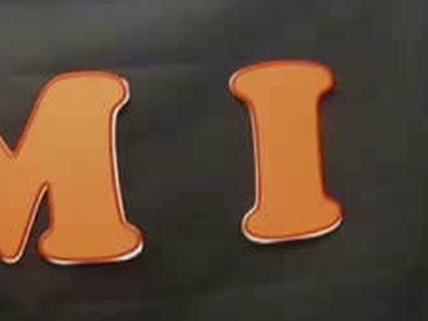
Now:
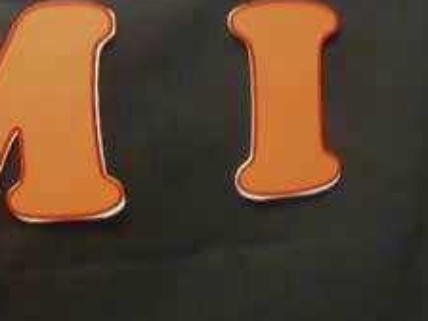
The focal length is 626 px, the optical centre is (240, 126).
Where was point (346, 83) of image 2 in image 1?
[343, 134]
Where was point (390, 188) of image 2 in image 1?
[391, 229]
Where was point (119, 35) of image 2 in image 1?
[133, 100]
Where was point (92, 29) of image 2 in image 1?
[109, 96]
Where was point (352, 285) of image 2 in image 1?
[358, 318]
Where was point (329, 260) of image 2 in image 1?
[334, 296]
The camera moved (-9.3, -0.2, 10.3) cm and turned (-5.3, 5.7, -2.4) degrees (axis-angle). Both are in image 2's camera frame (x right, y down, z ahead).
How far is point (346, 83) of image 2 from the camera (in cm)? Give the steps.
In image 1: (343, 134)
Lens distortion: too large to triangulate
Depth ≈ 97.1 cm
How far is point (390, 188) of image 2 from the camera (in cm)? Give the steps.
In image 1: (391, 229)
Lens distortion: too large to triangulate
Depth ≈ 98.4 cm
